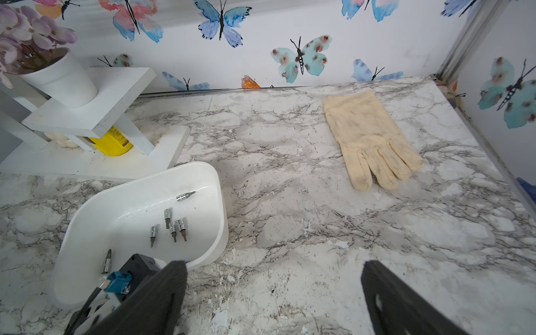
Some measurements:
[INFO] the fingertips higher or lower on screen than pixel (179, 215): lower
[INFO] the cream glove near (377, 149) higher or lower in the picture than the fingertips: higher
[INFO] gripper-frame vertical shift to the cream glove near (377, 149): 1.9in down
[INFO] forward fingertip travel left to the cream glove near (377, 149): 11.1in
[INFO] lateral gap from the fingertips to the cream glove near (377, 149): 8.2in to the right
